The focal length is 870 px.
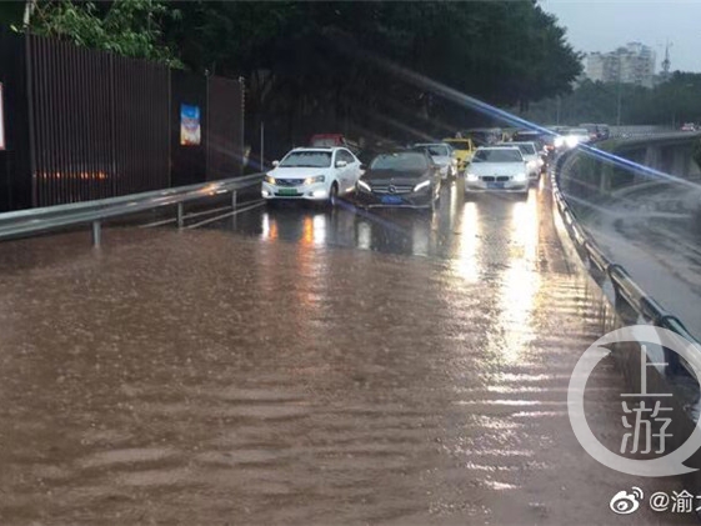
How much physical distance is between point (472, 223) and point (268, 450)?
14598mm

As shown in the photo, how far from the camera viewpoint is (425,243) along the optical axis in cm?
1547

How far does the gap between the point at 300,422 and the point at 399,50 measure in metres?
31.1

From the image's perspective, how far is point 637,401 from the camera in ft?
20.4

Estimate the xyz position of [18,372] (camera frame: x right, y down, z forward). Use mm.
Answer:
(-2452, 811, 6407)

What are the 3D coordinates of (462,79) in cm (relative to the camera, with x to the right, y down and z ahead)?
(614, -1004, 4794)

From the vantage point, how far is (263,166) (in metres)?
33.1

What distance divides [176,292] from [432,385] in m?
4.02

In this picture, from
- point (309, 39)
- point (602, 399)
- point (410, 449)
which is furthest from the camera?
point (309, 39)

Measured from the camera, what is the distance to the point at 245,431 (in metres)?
5.46

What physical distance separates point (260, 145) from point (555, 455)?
32181 mm

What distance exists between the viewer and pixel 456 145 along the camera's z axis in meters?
40.7

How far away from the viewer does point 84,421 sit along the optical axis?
18.0 ft

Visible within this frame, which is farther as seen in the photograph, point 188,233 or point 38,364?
point 188,233

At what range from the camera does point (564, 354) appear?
7894 mm

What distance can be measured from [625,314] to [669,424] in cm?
230

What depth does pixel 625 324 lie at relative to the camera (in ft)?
24.1

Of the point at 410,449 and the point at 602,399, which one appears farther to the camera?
the point at 602,399

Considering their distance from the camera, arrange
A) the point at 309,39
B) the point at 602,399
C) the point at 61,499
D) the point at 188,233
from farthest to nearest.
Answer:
1. the point at 309,39
2. the point at 188,233
3. the point at 602,399
4. the point at 61,499

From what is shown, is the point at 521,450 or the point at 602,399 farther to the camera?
the point at 602,399

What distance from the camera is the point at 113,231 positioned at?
1505 cm

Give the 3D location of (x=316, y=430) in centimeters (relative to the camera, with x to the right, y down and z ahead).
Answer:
(-21, 106, 556)

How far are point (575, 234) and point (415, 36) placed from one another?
2379 centimetres
